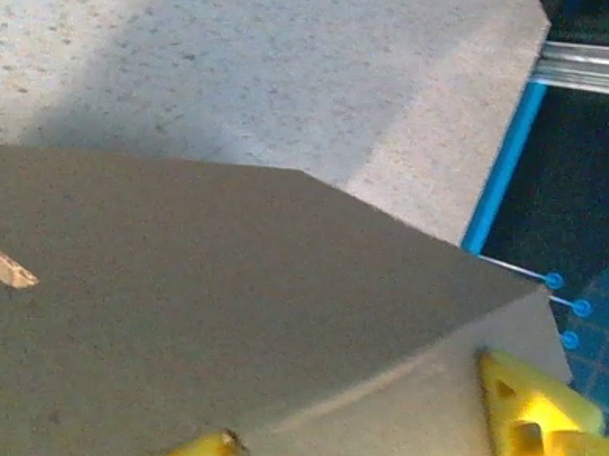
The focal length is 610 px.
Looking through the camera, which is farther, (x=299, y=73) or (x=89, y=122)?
(x=299, y=73)

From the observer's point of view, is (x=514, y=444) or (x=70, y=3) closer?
(x=514, y=444)

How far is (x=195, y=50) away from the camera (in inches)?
14.00

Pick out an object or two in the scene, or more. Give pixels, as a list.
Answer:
- box (192, 319)

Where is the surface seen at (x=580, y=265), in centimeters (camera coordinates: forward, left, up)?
(63.4, -30.3, -4.1)

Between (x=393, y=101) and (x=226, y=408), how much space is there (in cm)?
43.4

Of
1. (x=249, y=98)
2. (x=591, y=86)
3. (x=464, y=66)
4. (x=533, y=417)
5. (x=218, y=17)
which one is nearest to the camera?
(x=533, y=417)

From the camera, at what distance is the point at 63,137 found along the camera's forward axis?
317 mm

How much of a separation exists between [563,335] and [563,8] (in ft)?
1.164

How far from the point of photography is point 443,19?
51.9 centimetres

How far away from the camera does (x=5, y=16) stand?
0.934ft

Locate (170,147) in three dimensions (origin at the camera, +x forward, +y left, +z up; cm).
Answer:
(36.2, 7.6, 4.6)

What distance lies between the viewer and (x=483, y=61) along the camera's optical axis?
585 mm

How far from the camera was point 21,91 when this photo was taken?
297mm

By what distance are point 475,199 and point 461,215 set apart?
1.15 inches

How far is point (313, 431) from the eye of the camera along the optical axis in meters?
0.099

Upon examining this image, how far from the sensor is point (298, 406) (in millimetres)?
99

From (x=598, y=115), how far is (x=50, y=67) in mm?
594
